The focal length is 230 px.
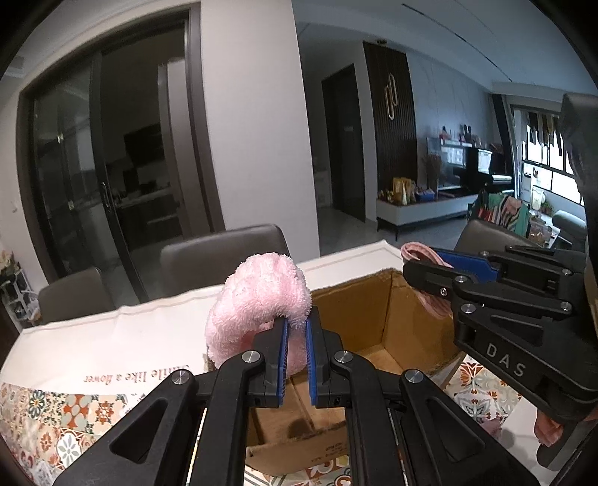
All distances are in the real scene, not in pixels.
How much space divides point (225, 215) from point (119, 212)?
8.207 feet

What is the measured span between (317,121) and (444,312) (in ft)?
12.417

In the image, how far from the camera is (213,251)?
1.944 ft

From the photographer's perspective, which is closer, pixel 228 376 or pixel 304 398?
pixel 228 376

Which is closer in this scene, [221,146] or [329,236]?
[221,146]

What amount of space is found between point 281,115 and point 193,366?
51.04 inches

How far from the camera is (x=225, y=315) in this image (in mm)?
105

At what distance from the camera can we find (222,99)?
39.95 inches

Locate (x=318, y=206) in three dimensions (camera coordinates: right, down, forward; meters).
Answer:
(0.364, -0.762, 3.626)

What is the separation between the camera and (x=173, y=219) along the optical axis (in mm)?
2865

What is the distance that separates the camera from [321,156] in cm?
346.6

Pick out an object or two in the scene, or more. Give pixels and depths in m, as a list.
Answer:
- open cardboard box (358, 321): 0.293 m

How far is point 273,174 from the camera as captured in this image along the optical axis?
129.0cm

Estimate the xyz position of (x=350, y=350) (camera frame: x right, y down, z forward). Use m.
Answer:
(0.080, 0.142, 0.315)

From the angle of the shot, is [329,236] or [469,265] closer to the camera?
[469,265]

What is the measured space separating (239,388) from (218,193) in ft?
4.308

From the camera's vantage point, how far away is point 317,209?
3612mm

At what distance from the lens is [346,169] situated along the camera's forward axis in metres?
3.019
